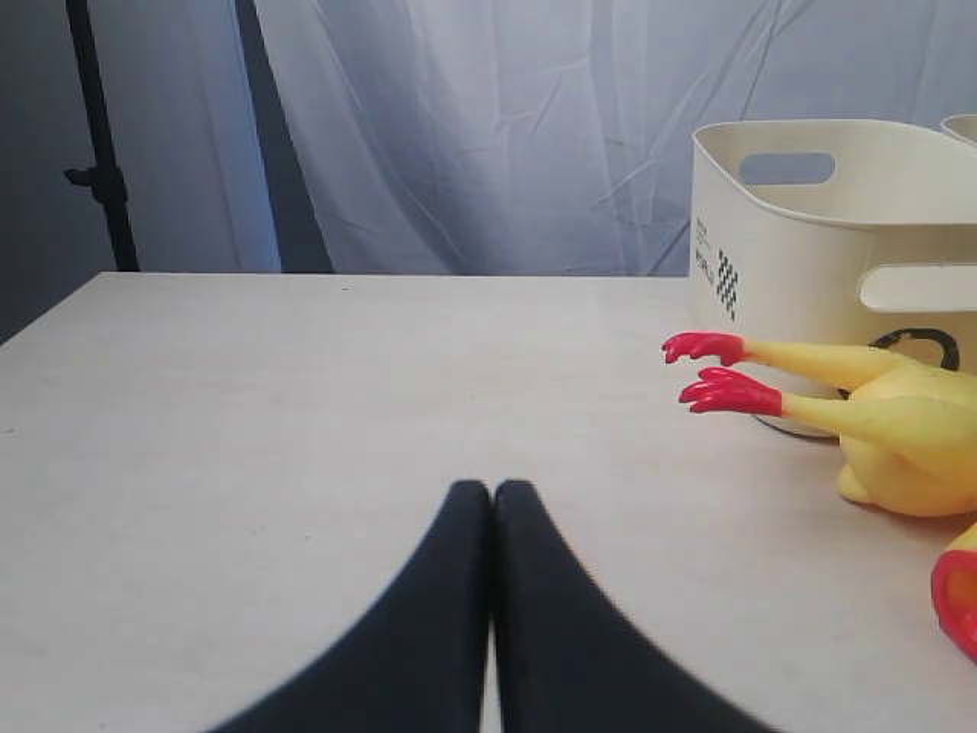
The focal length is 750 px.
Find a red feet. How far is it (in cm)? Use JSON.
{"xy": [693, 344], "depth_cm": 39.2}
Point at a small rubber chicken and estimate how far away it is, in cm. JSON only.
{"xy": [904, 426], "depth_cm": 35.2}
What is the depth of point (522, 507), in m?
0.105
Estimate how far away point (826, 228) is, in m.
0.397
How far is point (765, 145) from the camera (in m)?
0.611
